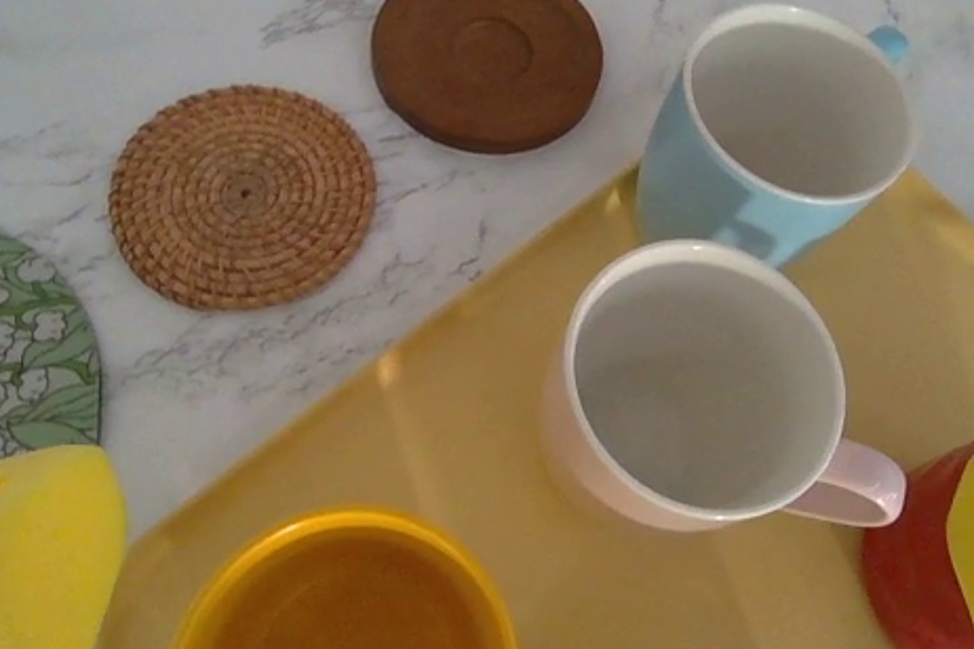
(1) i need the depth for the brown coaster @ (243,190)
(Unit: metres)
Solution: It's about 0.345 m away.
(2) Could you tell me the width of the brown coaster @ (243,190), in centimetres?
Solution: About 10.6 cm, judging by the image.
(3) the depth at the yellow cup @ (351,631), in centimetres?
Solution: Looks like 27.0 cm.
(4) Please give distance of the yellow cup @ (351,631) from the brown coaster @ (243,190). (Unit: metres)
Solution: Somewhere around 0.178 m.
